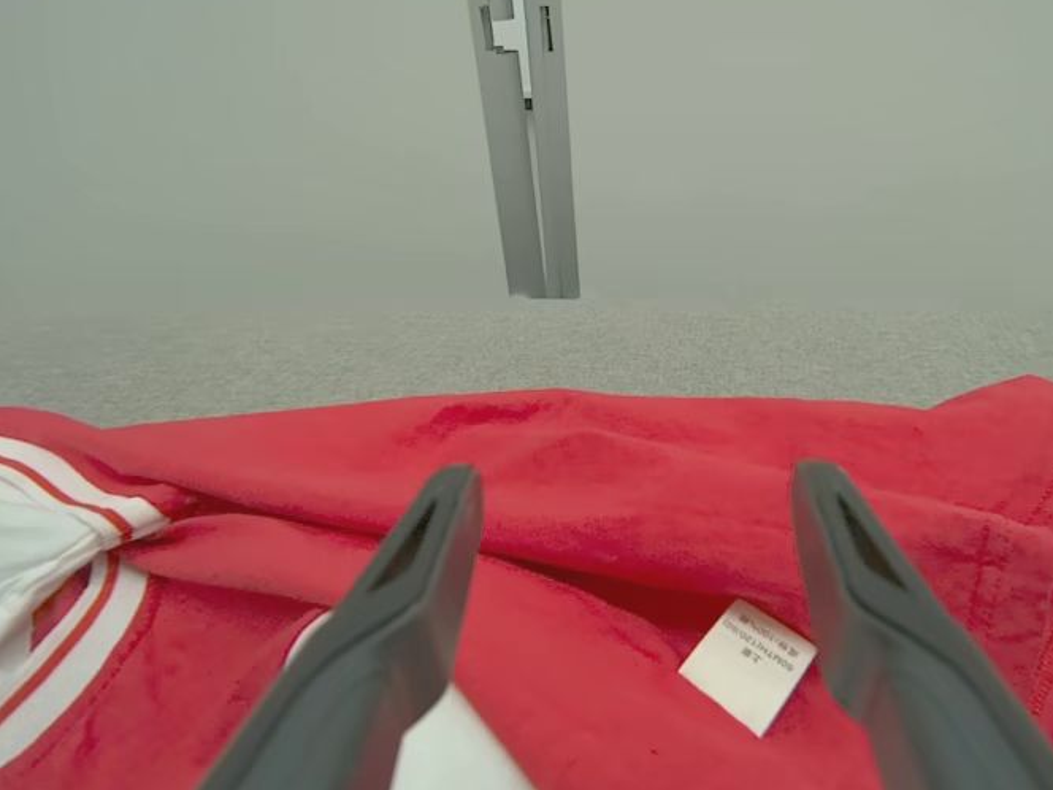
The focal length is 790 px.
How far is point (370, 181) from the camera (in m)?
0.766
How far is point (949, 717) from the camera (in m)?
0.069
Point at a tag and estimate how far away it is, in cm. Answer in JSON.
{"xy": [747, 668], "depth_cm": 20.1}
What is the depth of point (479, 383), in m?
0.371
